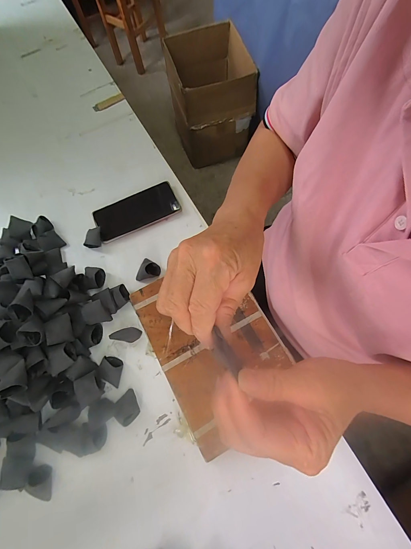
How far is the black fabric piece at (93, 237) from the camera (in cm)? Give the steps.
Edge pixels: (92, 228), (92, 248)
True size across the line of sight ≈ 3.9 cm
Size in pixels = 248 − 228 = 20 px
Focal length ≈ 250 px
Distance = focal length × true size ÷ size in pixels = 250 × 3.9 ÷ 20 = 48.8 cm
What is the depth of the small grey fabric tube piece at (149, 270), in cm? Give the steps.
Edge pixels: (151, 260), (140, 282)
True size across the line of sight ≈ 4.2 cm
Size in pixels = √((151 − 140)² + (282 − 260)²) = 25 px
Distance = focal length × true size ÷ size in pixels = 250 × 4.2 ÷ 25 = 42.0 cm
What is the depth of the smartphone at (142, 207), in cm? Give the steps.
Edge pixels: (97, 226), (174, 193)
True size across the line of sight ≈ 16.3 cm
Size in pixels = √((174 − 97)² + (226 − 193)²) = 84 px
Distance = focal length × true size ÷ size in pixels = 250 × 16.3 ÷ 84 = 48.5 cm
